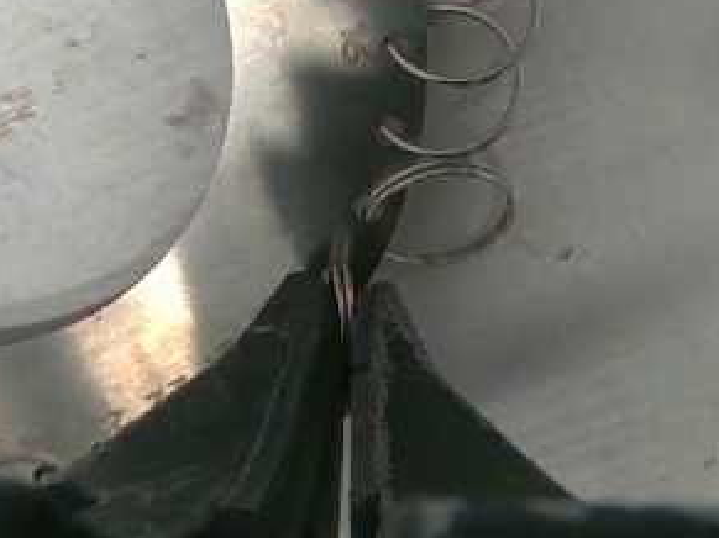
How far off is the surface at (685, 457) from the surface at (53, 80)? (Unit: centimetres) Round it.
Looks like 12 centimetres.
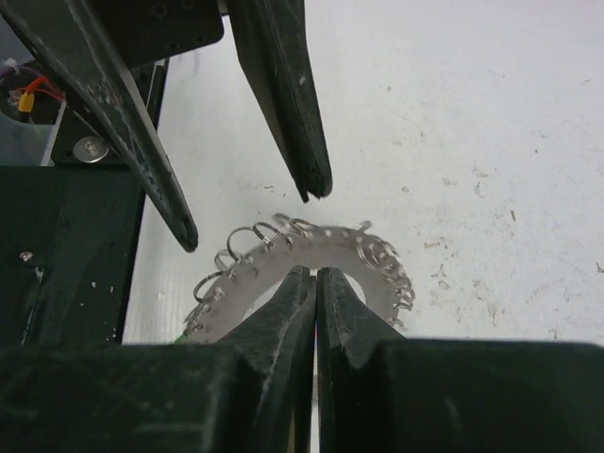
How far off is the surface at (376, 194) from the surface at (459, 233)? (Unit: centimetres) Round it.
Looks like 9 centimetres.
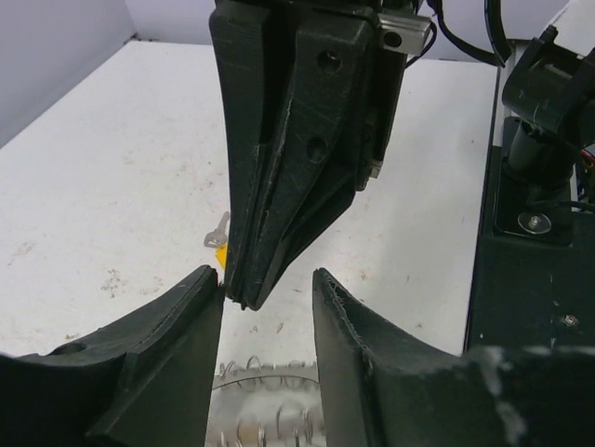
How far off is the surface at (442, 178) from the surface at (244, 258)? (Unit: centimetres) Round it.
Looks like 36 centimetres.
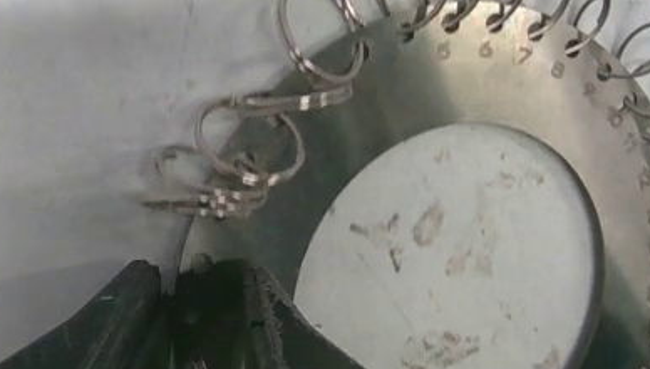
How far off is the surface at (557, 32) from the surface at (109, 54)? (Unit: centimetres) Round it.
Looks like 11 centimetres.
